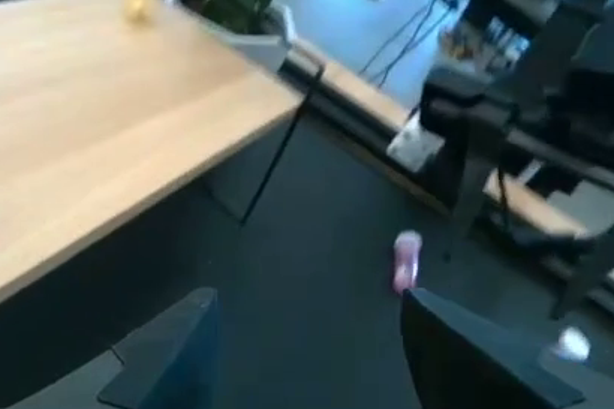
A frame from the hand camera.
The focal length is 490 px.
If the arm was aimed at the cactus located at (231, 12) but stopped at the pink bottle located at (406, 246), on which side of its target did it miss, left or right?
right

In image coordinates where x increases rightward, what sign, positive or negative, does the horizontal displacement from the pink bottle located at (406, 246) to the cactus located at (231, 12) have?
negative

